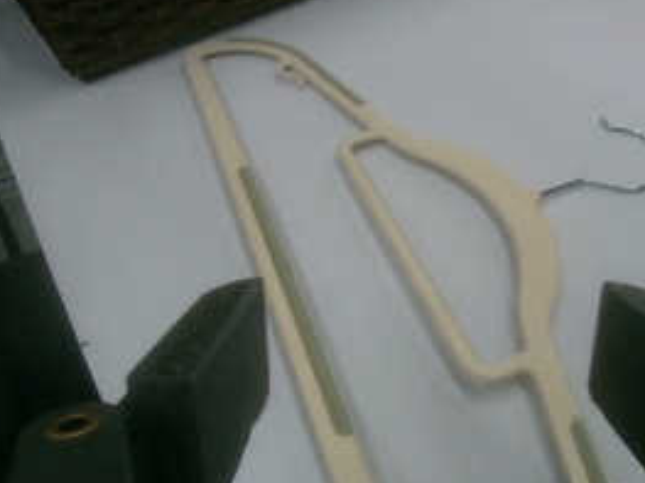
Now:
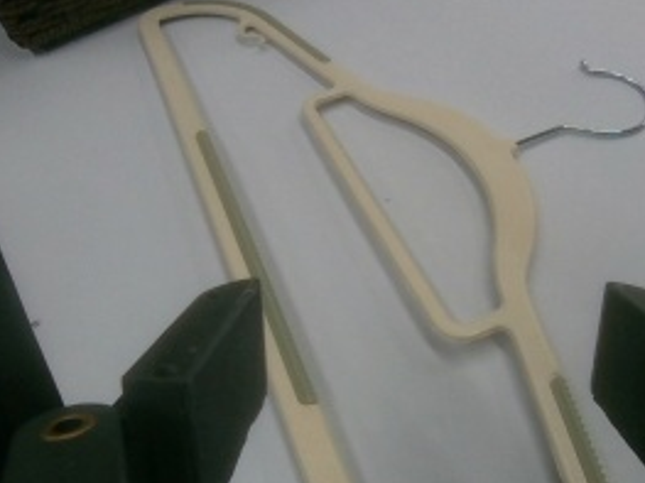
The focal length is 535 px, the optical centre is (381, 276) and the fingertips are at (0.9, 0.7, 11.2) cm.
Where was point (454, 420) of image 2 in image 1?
[480, 457]
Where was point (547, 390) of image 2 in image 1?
[567, 433]
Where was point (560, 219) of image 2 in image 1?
[580, 268]
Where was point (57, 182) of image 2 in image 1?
[105, 207]
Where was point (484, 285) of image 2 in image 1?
[509, 329]
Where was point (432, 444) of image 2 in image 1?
[459, 479]
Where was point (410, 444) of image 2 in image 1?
[438, 478]
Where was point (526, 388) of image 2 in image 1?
[547, 429]
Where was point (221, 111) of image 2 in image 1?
[261, 147]
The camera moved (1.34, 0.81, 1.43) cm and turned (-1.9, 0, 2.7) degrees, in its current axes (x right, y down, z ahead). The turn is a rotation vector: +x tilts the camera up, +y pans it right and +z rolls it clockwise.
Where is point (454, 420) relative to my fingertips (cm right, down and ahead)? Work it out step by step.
Same point in image 1: (480, 457)
Lens distortion: small
Corrected for the turn = (480, 457) rotated by (1.9, 0, -2.7) degrees = (487, 433)
Parallax in x = 487 - 454 = 33 px
Pixels from centre = 487 - 381 = 106 px
Depth = (focal length · move right - pixels from centre · move ahead) / parallax = (535 · 1.34 - 106 · 1.43) / 33 = (716.9 - 151.58) / 33 = 565.32 / 33 = 17.1 cm
Right of the camera = (x - centre x) · depth / focal length = (454 - 381) · 17.1 / 535 = 2.3 cm
Down from the camera = (y - centre y) · depth / focal length = (420 - 276) · 17.1 / 535 = 4.6 cm
Offset = (right, down, depth) - fingertips = (2.3, 4.6, 17.1) - (0.9, 0.7, 11.2) = (1.4, 3.9, 5.9) cm
Between the fingers? no
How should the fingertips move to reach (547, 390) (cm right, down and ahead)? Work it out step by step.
Same point in image 1: (567, 433)
Lens distortion: small
Corrected for the turn = (567, 433) rotated by (1.9, 0, -2.7) degrees = (572, 405)
Parallax in x = 572 - 547 = 25 px
Pixels from centre = 572 - 381 = 191 px
Depth = (focal length · move right - pixels from centre · move ahead) / parallax = (535 · 1.34 - 191 · 1.43) / 25 = (716.9 - 273.13) / 25 = 443.77 / 25 = 17.8 cm
Right of the camera = (x - centre x) · depth / focal length = (547 - 381) · 17.8 / 535 = 5.5 cm
Down from the camera = (y - centre y) · depth / focal length = (390 - 276) · 17.8 / 535 = 3.8 cm
Offset = (right, down, depth) - fingertips = (5.5, 3.8, 17.8) - (0.9, 0.7, 11.2) = (4.6, 3.1, 6.6) cm
Between the fingers? no
